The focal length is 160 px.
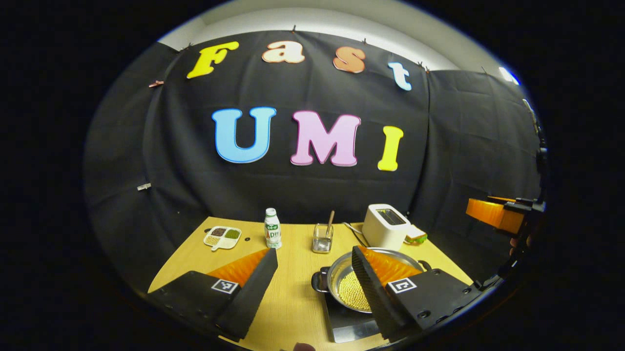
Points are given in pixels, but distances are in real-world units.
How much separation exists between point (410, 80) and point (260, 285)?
1.319 metres

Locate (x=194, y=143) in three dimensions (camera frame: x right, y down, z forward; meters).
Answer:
(-0.608, -0.208, 0.624)

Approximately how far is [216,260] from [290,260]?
297mm

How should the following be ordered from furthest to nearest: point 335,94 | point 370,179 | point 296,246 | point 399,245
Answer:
point 370,179 → point 335,94 → point 296,246 → point 399,245

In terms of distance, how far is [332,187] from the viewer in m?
0.828

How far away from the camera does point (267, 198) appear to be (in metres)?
0.797

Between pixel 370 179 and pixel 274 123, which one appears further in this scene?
pixel 370 179

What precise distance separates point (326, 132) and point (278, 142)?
247 mm

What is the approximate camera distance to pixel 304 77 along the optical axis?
66.3cm

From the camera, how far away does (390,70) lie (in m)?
0.709

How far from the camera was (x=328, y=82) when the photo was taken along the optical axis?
2.246 feet

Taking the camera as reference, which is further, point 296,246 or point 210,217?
point 210,217

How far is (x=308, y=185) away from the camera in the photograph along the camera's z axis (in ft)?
2.674

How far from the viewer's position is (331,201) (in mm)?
846

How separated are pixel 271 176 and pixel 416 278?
76.4cm

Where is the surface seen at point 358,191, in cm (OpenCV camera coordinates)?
(26.3, 8.3, 84.6)

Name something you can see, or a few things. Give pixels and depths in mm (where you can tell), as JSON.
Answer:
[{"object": "small bottle", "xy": [272, 235], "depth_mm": 551}, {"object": "steel pot", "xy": [345, 287]}, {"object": "black induction cooktop", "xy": [348, 326]}, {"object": "spoon", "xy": [331, 220], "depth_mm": 617}, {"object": "wooden table", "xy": [293, 302]}, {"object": "sandwich", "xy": [416, 236], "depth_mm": 542}]

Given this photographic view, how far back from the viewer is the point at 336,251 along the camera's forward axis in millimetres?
569
